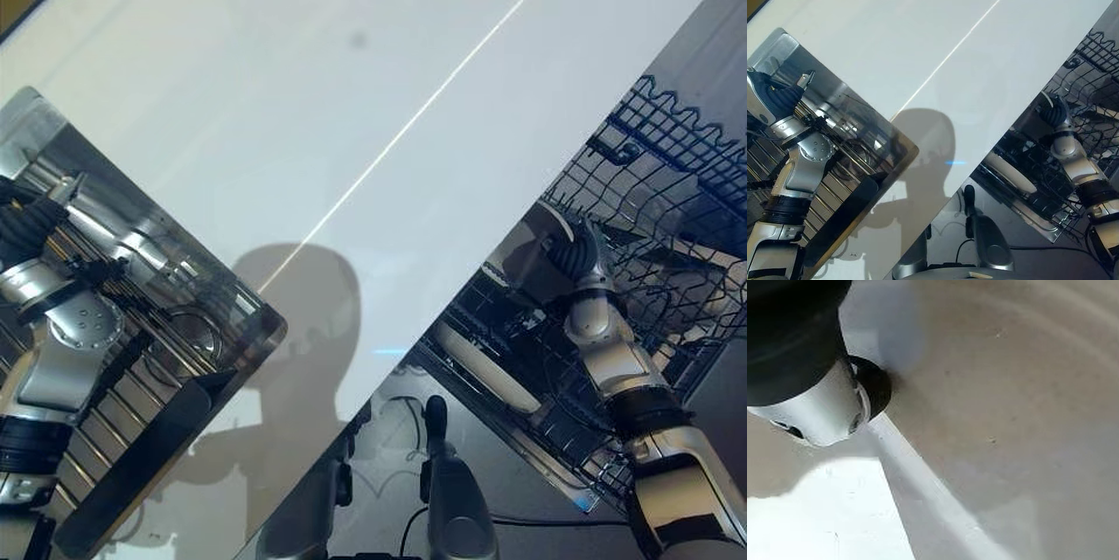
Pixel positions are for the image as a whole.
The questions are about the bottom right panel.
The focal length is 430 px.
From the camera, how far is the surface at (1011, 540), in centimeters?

13.0

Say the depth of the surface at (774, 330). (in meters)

0.064

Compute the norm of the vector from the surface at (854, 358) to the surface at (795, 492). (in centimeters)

7.1

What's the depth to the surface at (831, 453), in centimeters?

14.8

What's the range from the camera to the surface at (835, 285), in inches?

2.6

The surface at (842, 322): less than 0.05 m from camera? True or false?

false

